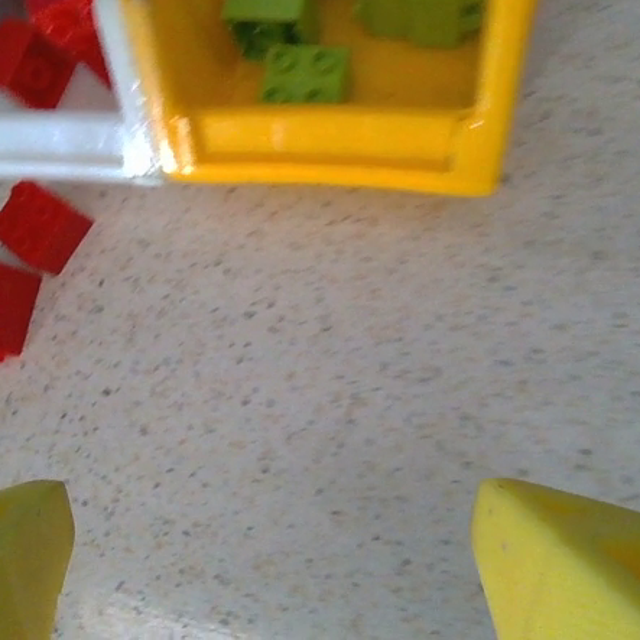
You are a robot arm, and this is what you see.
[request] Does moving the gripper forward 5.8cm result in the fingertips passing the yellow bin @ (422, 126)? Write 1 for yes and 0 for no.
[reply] 0
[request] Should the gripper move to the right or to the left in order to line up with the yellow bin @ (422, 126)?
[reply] right
